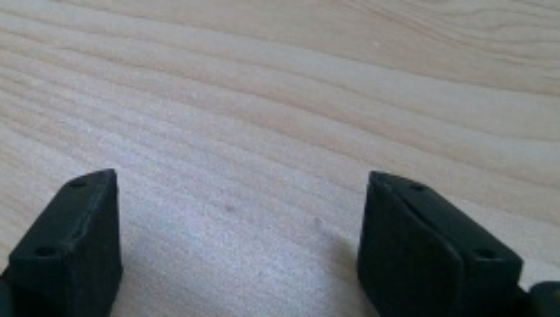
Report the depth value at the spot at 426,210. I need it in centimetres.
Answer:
Approximately 8.0 centimetres.
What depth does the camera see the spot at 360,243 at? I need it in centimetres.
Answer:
That's 10.6 centimetres.
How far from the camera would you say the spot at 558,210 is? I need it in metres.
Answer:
Estimated at 0.126 metres.
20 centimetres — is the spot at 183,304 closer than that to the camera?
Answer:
Yep
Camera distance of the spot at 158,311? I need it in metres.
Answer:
The spot at 158,311 sits about 0.098 metres away.
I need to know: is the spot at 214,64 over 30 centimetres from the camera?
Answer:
Nope
